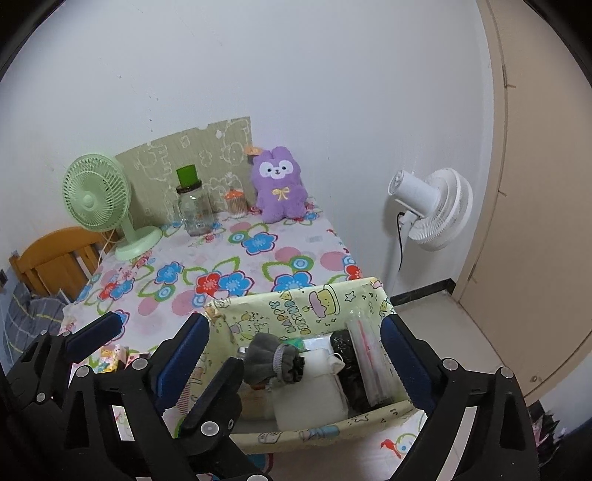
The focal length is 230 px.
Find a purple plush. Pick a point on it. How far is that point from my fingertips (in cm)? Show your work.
Where the fingertips would meet: at (295, 316), depth ≈ 12.9 cm
Purple plush: at (282, 194), depth ≈ 56.7 cm
Ahead = object depth - fingertip depth = 56.7 - 12.9 = 43.8 cm
Right of the fingertips ≈ -3.1 cm
Down from the fingertips ≈ -18.7 cm
Total distance = √(ahead² + right² + down²) = √(43.8² + (-3.1)² + (-18.7)²) = 47.7 cm
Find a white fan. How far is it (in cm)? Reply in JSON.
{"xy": [439, 202], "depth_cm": 57.7}
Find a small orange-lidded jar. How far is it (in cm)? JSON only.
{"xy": [235, 199], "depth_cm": 60.5}
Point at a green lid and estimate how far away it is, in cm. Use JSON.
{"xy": [188, 174], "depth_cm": 50.1}
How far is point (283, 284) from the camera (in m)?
0.40
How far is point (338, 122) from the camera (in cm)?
60.9
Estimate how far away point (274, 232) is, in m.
0.55
